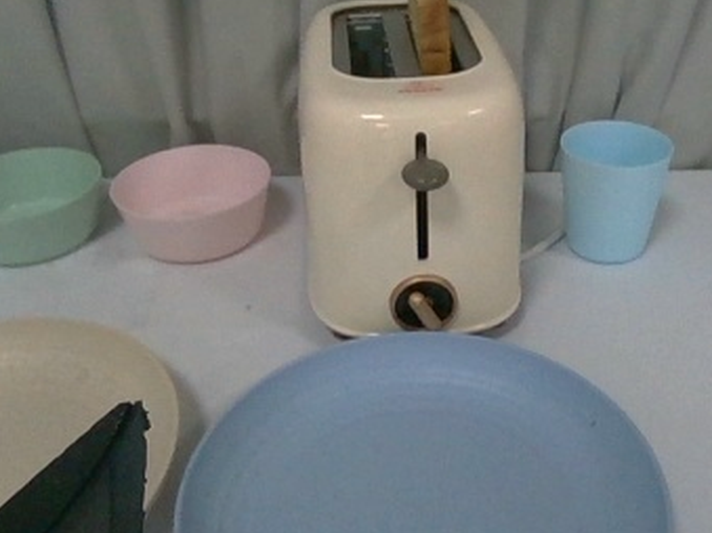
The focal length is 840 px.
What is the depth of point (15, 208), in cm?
65.9
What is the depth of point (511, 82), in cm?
46.9
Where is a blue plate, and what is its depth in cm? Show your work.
Position in the image: (423, 519)
Edges: (177, 523), (668, 523)
Apparent span = 668 − 177 = 491 px
Physical span ≈ 21.9 cm
Depth = focal length × physical span ÷ apparent span = 840 × 21.9 ÷ 491 = 37.5 cm
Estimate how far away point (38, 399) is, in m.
0.47
